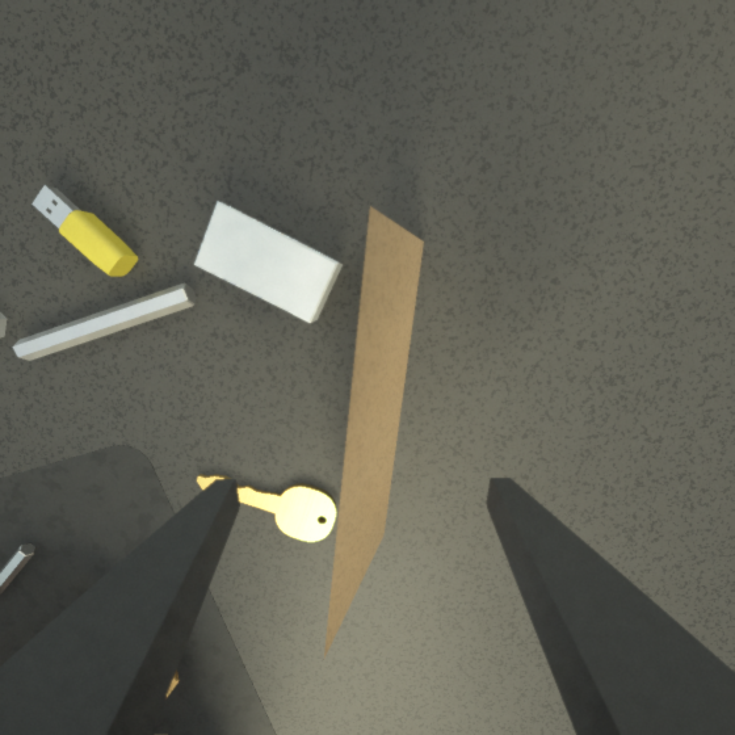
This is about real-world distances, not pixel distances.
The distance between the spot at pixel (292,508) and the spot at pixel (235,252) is 9.9 centimeters.
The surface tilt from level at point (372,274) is 74 deg.
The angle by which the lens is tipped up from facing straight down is 13 deg.
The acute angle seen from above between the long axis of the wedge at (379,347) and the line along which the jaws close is 84 deg.
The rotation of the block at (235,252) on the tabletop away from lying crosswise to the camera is 27 deg.
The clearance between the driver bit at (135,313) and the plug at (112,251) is 0.9 centimeters.
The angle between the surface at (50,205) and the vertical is 90 deg.
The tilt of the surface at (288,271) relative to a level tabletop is 0 deg.
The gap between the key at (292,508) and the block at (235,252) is 6.6 centimeters.
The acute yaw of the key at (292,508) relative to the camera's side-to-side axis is 18 deg.
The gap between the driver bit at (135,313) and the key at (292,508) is 6.2 centimeters.
